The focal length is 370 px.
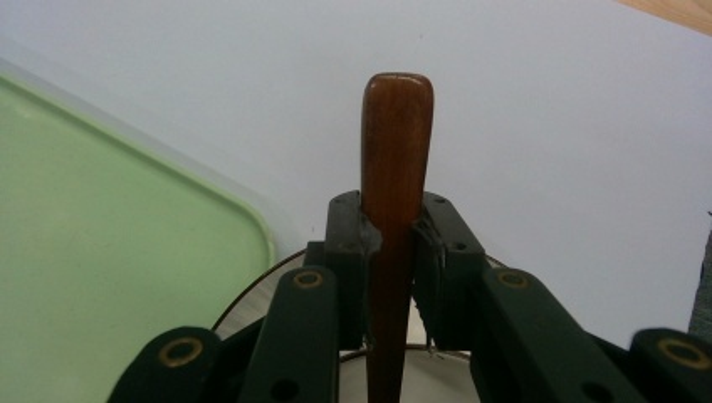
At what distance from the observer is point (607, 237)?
20.1 cm

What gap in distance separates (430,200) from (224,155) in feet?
0.490

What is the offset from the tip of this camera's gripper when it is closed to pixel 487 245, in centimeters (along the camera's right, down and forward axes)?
(6.3, 1.8, 8.4)

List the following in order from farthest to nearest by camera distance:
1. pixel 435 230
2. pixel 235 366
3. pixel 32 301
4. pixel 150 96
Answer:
pixel 150 96 > pixel 32 301 > pixel 435 230 > pixel 235 366

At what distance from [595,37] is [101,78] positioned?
1.040 ft

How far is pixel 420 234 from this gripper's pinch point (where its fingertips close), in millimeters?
28

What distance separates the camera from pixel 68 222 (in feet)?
0.634

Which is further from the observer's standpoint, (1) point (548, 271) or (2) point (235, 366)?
(1) point (548, 271)

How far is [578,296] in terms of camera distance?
0.191m

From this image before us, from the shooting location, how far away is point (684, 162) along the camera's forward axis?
21.5 cm

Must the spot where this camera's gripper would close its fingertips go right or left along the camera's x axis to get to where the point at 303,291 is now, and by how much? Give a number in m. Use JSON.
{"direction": "left", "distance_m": 0.018}

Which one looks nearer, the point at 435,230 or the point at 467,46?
the point at 435,230

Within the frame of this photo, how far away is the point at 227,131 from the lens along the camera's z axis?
8.44 inches

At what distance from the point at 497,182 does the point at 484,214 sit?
0.070ft

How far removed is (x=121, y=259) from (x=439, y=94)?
0.201 m

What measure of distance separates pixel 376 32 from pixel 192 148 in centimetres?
13.7

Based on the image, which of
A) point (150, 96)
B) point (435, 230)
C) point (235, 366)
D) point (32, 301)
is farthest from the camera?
point (150, 96)

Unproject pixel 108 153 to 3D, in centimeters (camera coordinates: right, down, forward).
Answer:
(-14.0, -2.7, 20.5)

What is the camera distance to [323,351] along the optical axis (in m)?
0.052

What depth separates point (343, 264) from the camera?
7.4cm

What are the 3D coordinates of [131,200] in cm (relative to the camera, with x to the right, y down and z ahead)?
(-12.2, 0.0, 19.7)

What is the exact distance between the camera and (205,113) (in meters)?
0.218

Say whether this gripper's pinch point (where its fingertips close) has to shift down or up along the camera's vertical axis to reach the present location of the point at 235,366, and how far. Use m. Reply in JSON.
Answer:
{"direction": "down", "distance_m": 0.022}

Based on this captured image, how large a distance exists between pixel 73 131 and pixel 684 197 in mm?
354

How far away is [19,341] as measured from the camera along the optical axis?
17.6 centimetres

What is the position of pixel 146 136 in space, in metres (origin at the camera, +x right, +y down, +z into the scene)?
(-0.122, -0.037, 0.212)
